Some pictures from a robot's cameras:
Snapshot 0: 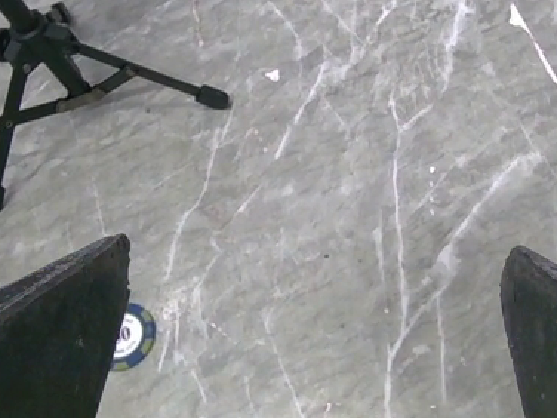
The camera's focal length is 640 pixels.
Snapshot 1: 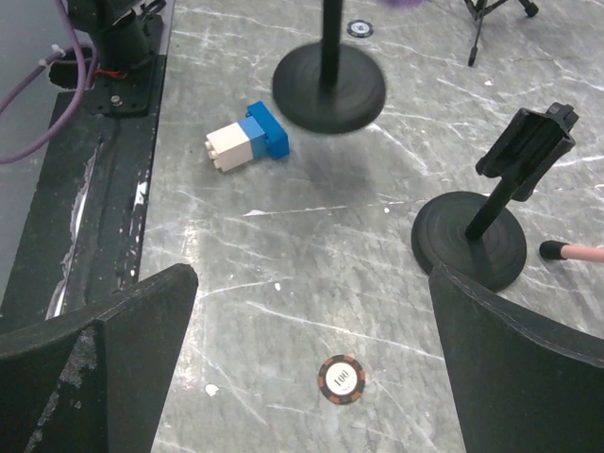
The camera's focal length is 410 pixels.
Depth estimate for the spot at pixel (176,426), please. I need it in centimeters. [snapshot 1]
That's 34cm.
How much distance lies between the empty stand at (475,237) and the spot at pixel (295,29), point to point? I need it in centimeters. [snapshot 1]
Approximately 41cm.
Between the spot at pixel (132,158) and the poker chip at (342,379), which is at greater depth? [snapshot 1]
Farther: the spot at pixel (132,158)
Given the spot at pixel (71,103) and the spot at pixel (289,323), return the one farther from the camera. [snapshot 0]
the spot at pixel (71,103)
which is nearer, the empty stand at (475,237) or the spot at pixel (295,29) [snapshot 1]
The empty stand at (475,237), I think.
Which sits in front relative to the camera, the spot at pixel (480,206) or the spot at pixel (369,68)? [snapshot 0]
It looks like the spot at pixel (480,206) is nearer.
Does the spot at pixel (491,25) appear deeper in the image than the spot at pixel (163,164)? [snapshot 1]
yep
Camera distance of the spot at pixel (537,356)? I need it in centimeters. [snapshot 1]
7cm.
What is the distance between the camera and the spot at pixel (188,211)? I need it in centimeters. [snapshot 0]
About 42cm.
